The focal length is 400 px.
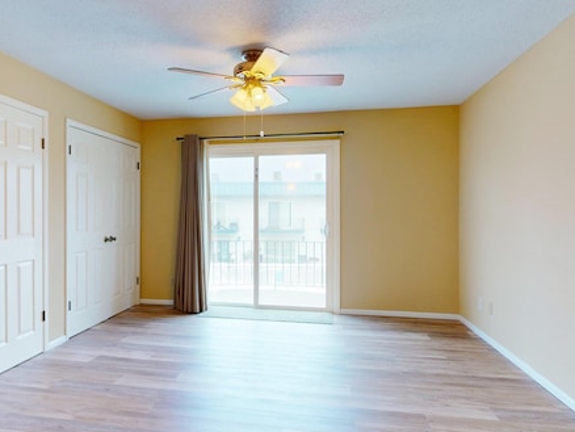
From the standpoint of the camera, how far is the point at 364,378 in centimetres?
297

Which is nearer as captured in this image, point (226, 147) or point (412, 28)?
point (412, 28)

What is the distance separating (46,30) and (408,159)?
3814 millimetres

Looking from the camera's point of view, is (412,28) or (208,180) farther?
(208,180)

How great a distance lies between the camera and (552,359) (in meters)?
2.89

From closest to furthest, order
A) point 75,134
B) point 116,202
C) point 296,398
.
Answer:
point 296,398
point 75,134
point 116,202

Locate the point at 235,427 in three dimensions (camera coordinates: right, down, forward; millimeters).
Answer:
(-303, 1212, 2202)

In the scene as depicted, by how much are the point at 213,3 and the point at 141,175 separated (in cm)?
328

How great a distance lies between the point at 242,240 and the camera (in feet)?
16.7

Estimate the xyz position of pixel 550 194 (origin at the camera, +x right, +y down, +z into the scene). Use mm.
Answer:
(1780, -137, 2950)

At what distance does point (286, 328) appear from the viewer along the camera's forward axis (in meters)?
4.20

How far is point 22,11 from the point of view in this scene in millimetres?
2290

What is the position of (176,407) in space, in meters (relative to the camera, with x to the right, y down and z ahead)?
(-0.70, 1.21, 2.38)

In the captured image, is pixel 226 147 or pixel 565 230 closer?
pixel 565 230

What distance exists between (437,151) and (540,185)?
1.78 m

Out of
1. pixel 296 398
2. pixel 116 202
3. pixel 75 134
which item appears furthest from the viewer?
pixel 116 202

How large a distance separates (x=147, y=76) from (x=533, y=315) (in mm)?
3665

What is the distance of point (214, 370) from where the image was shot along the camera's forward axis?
118 inches

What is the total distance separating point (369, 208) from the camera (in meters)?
4.85

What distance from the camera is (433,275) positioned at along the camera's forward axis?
188 inches

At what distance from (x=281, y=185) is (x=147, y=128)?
1.95m

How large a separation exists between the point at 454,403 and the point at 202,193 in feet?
11.3

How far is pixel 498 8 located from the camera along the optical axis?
8.49ft
